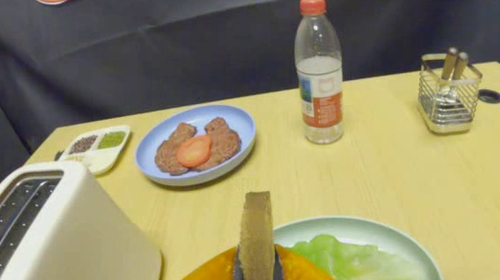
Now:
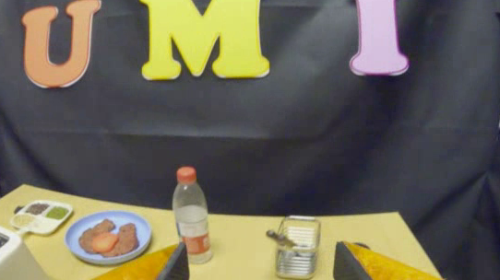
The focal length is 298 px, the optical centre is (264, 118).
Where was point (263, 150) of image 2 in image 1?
[346, 12]
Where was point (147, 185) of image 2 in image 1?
[216, 78]
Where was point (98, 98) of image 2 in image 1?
out of view
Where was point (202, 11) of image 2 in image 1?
out of view
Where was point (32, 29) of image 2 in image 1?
out of view
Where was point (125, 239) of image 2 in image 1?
[221, 139]
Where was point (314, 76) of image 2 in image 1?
out of view
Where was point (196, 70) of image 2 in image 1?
out of view
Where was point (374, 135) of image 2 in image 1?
out of view
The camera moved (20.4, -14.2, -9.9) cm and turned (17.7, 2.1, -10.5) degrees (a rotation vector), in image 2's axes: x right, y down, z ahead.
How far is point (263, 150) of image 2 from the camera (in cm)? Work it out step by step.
In image 1: (346, 12)
Lens distortion: too large to triangulate
Depth by eye ≈ 81.2 cm
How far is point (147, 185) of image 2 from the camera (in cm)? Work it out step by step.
In image 1: (216, 78)
Lens distortion: too large to triangulate
Depth by eye ≈ 84.5 cm
